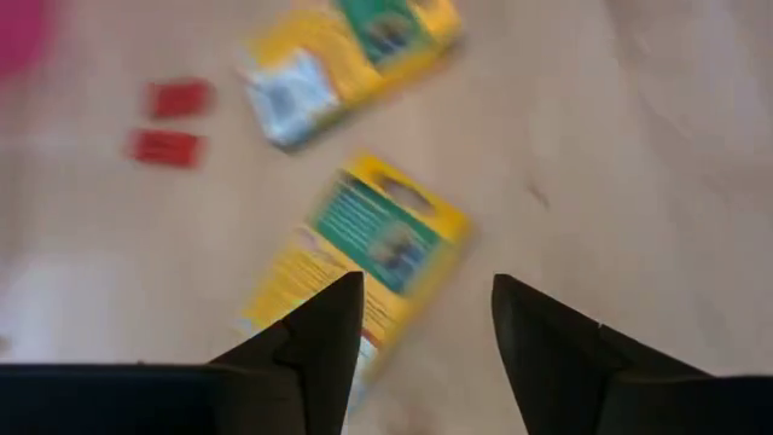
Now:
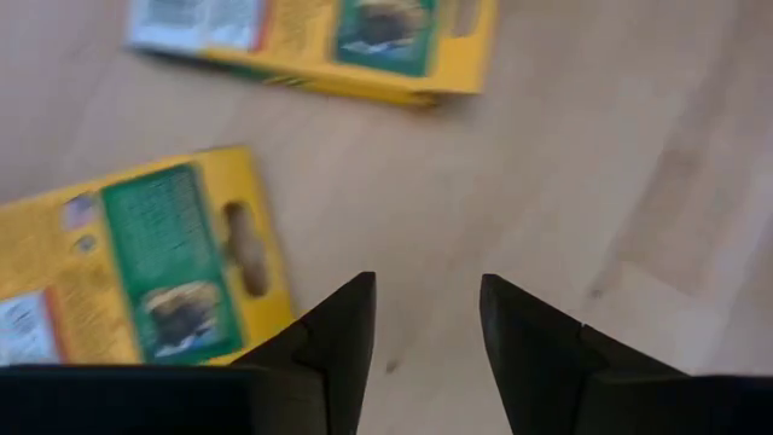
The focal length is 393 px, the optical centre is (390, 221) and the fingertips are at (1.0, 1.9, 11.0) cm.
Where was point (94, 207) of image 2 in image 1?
[318, 237]
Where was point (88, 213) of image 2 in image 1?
[318, 241]
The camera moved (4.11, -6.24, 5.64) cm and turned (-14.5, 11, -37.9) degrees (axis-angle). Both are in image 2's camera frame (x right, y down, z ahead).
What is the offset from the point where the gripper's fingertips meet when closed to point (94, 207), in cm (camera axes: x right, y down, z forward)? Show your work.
Same point in image 1: (318, 237)
Lens distortion: small
With the camera's turn undone = (318, 237) rotated by (14.5, -11, 37.9) degrees = (277, 63)
Disparity in x = 277 - 94 = 183 px
Pixels from centre = 277 - 390 = -113 px
Depth = (focal length * move right - pixels from centre * move ahead) / disparity = (393 * 4.11 - (-113) * 5.64) / 183 = (1615.23 - (-637.32)) / 183 = 2252.55 / 183 = 12.3 cm
Right of the camera = (x - centre x) * depth / focal length = (94 - 390) * 12.3 / 393 = -9.3 cm
Down from the camera = (y - centre y) * depth / focal length = (207 - 221) * 12.3 / 393 = -0.4 cm
From the fingertips = (right, down, depth) - fingertips = (-9.3, -0.4, 12.3) - (1.0, 1.9, 11.0) = (-10.3, -2.3, 1.3) cm
If I closed now, would that point be between the fingertips? no
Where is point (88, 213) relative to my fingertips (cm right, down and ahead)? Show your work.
Same point in image 1: (318, 241)
Lens distortion: small
With the camera's turn undone = (318, 241) rotated by (14.5, -11, 37.9) degrees = (274, 66)
Disparity in x = 274 - 88 = 186 px
Pixels from centre = 274 - 390 = -116 px
Depth = (focal length * move right - pixels from centre * move ahead) / disparity = (393 * 4.11 - (-116) * 5.64) / 186 = (1615.23 - (-654.24)) / 186 = 2269.47 / 186 = 12.2 cm
Right of the camera = (x - centre x) * depth / focal length = (88 - 390) * 12.2 / 393 = -9.4 cm
Down from the camera = (y - centre y) * depth / focal length = (213 - 221) * 12.2 / 393 = -0.2 cm
From the fingertips = (right, down, depth) - fingertips = (-9.4, -0.2, 12.2) - (1.0, 1.9, 11.0) = (-10.4, -2.1, 1.2) cm
If I closed now, would that point be between the fingertips? no
